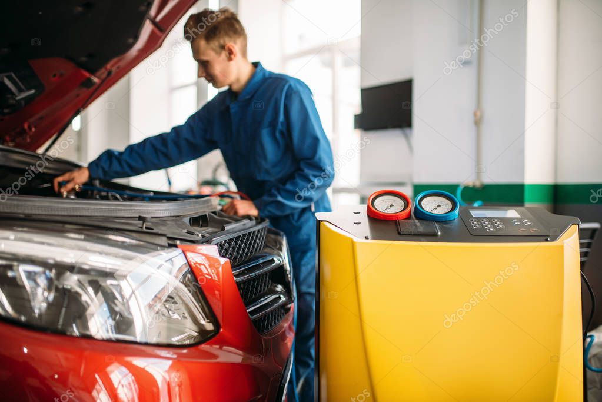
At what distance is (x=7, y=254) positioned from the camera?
59cm

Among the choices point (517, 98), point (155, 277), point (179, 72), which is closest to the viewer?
point (155, 277)

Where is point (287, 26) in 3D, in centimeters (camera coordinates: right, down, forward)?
(-16, -204, 453)

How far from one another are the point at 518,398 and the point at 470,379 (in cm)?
9

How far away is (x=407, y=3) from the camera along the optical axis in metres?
2.77

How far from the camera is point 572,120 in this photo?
2.04 meters

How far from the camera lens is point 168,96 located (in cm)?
585

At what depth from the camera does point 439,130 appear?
249 centimetres

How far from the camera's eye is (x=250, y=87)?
148 cm

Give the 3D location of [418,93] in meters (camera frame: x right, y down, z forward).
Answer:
(0.78, -0.72, 2.59)

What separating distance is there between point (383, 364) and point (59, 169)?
4.20 ft

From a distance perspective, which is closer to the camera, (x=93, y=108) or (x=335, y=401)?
(x=335, y=401)

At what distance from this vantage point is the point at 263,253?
100 centimetres

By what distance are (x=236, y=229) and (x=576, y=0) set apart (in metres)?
2.24

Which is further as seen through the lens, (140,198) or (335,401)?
(140,198)

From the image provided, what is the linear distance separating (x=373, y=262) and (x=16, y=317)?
1.93ft

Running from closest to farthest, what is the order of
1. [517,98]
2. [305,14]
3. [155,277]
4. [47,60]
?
[155,277]
[47,60]
[517,98]
[305,14]

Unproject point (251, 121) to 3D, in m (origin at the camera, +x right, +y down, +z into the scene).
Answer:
(-0.19, -0.30, 1.47)

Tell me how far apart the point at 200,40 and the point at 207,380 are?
121 centimetres

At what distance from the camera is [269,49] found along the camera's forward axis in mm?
4461

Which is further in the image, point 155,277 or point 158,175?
point 158,175

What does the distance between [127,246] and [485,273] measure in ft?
2.10

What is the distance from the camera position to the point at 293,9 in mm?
4328
